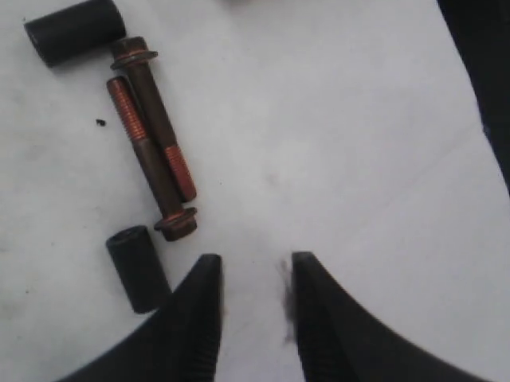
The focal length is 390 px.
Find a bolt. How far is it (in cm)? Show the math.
Position in the image: (178, 223)
Endpoints: (116, 110), (184, 236)
Size in pixels = √((184 - 116)² + (236 - 110)²) = 143 px
Physical size ≈ 6.2 cm
Depth = focal length · physical size / size in pixels = 390 · 6.2 / 143 = 16.9 cm
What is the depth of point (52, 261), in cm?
16.4
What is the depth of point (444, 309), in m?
0.27
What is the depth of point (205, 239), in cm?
19.2
